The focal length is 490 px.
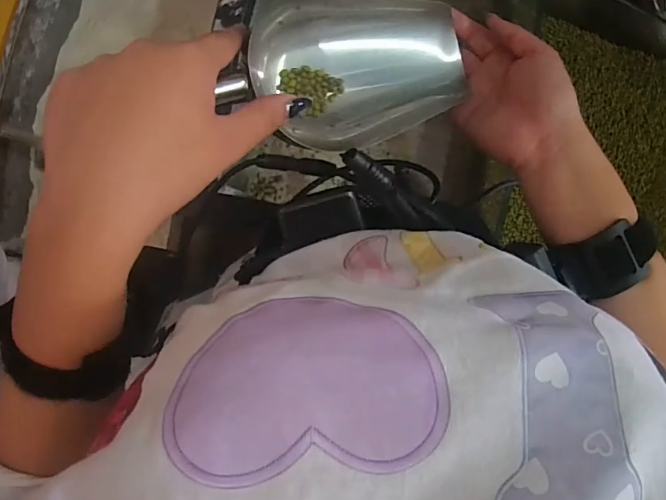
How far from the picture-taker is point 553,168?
25.7 cm

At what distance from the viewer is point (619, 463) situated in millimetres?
114

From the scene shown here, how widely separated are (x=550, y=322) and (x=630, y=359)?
1.25 inches

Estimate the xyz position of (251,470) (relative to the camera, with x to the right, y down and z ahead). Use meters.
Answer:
(-0.022, 0.059, 0.120)

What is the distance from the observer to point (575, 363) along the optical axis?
13.8cm

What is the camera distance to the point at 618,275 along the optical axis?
235 mm

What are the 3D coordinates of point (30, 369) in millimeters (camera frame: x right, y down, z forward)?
(-147, 53, 198)

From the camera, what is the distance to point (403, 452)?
4.91 inches

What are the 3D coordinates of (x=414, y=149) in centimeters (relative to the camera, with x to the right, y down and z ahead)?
(11.0, -13.8, 64.4)

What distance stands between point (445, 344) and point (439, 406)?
0.02m

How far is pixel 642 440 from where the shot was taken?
0.391 feet

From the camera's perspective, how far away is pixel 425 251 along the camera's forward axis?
0.787 ft

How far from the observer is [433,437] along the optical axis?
0.417ft

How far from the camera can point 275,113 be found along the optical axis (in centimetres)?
22.3
